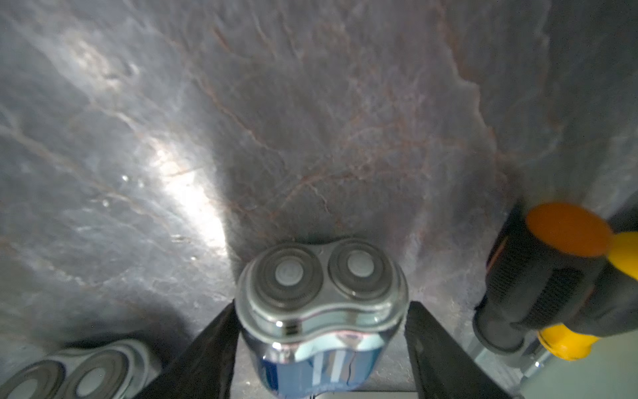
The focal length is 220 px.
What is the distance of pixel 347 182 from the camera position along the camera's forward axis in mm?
77

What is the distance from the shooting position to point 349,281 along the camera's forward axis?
0.071 m

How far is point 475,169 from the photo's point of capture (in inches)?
3.25

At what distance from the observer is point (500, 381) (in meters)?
0.258

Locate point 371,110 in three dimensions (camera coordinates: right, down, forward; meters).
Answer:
(0.014, -0.023, 0.065)

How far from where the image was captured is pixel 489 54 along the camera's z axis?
0.062 m

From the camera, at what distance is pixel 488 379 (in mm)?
61

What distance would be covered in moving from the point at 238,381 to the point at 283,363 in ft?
0.368

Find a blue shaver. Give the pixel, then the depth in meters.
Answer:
[321, 286], 0.071 meters

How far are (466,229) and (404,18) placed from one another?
84 millimetres

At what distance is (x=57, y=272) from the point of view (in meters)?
0.078

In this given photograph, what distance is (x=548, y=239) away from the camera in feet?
0.267

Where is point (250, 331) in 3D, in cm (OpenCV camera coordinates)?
(-2.2, 3.9, 6.7)

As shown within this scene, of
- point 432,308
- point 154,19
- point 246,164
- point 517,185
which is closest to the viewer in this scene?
point 154,19

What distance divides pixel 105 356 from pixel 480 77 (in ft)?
0.551

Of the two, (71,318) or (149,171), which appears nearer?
(149,171)

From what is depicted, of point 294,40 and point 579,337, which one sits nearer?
point 294,40

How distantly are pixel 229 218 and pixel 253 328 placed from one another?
3.4 cm
